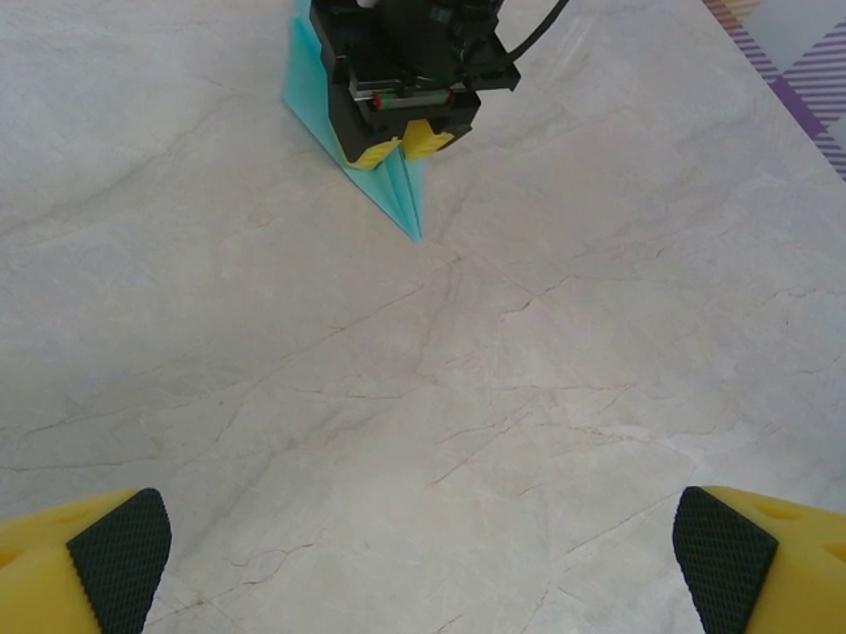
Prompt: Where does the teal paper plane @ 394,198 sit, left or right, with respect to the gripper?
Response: left

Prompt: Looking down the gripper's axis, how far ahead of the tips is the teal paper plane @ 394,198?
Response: 27.6 centimetres

